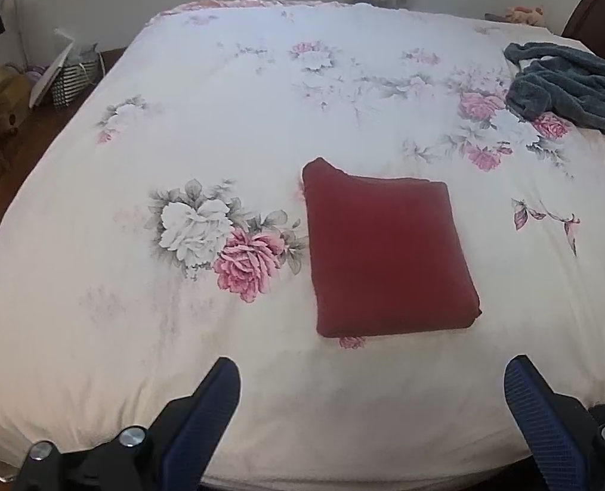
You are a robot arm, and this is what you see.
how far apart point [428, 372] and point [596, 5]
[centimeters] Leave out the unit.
192.3
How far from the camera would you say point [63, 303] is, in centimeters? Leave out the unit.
50.1
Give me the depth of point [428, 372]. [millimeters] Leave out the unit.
447
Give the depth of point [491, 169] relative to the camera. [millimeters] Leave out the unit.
700
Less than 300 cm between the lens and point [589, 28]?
Yes.
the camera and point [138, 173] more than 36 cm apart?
Yes.
